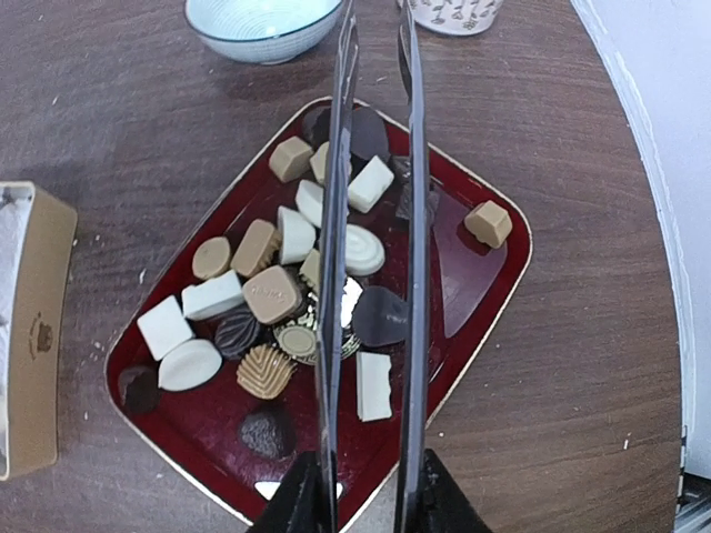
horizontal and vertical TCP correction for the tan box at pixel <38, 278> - 0.206 meters to the left, then 0.007 meters up
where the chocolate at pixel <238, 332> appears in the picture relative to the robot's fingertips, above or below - above
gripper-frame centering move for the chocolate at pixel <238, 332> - 0.068 meters to the left, then 0.024 meters down
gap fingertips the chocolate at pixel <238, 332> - 0.122 meters
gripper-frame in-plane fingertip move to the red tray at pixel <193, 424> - 0.100 meters to the left, then 0.076 meters down
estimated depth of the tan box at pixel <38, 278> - 0.178 meters
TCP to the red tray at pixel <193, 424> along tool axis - 0.075 meters
